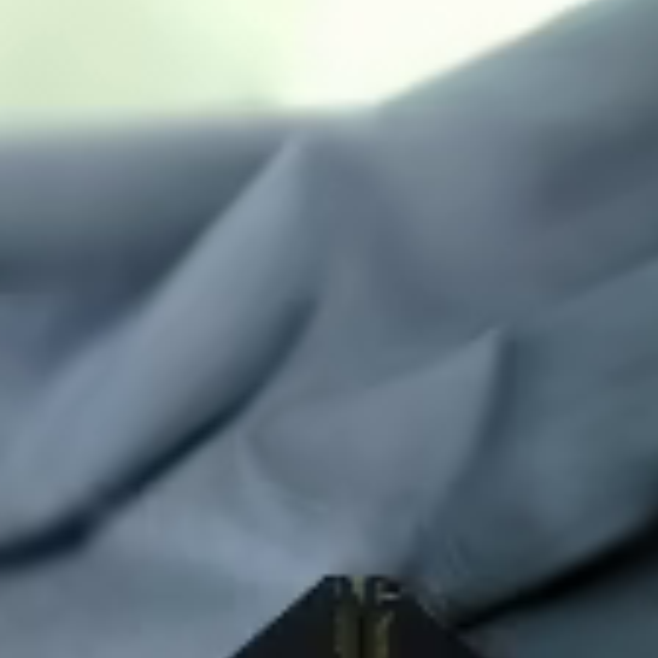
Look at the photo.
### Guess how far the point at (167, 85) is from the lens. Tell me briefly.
The point at (167, 85) sits about 18.7 cm away.

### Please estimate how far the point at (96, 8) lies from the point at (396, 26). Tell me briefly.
Estimated: 4.6 cm.

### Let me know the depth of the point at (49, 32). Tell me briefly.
Somewhere near 17.7 cm.

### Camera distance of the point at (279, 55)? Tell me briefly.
I'd say 19.7 cm.

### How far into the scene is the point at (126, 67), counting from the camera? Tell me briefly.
18.4 cm.

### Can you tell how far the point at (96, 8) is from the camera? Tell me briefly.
Looks like 18.0 cm.

